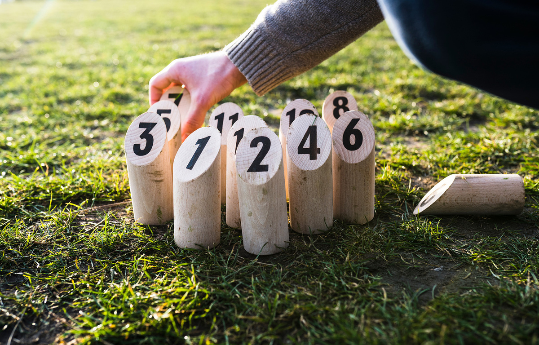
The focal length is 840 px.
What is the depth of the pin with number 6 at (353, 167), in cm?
107.1
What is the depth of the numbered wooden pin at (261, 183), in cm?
101.4
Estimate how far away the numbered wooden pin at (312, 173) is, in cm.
104.5
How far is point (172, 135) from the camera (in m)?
1.13
